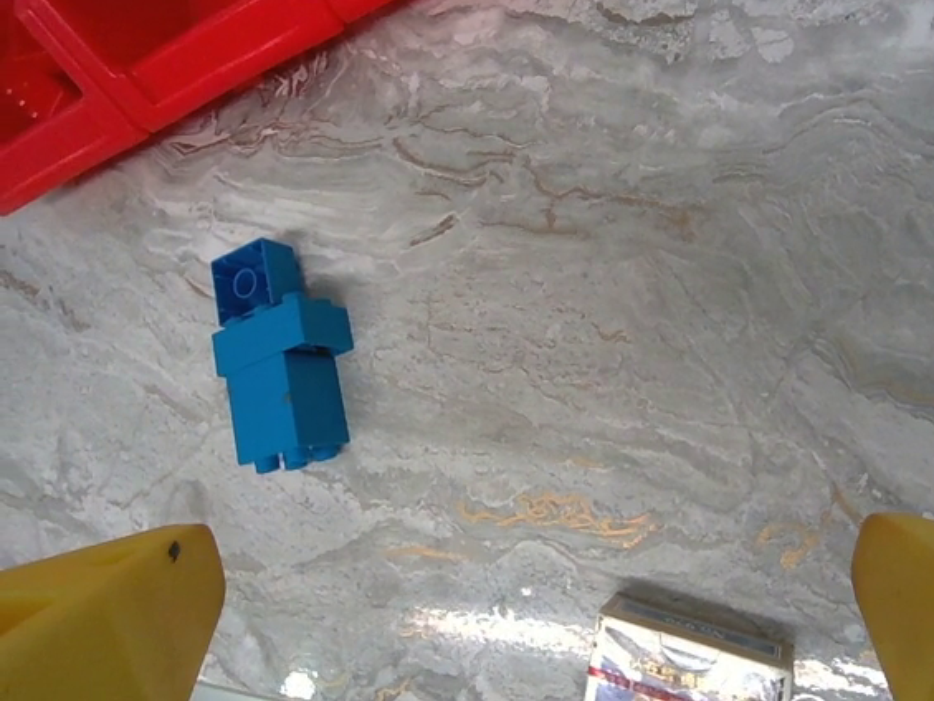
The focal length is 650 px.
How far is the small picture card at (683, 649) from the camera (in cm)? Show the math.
True span ≈ 6.0 cm
Opposite edges: (594, 649), (791, 649)
Apparent span = 791 - 594 = 197 px
Distance = focal length × true span / apparent span = 650 × 6.0 / 197 = 19.8 cm
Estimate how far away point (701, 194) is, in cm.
23.2
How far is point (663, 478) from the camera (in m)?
0.223
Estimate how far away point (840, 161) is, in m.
0.216
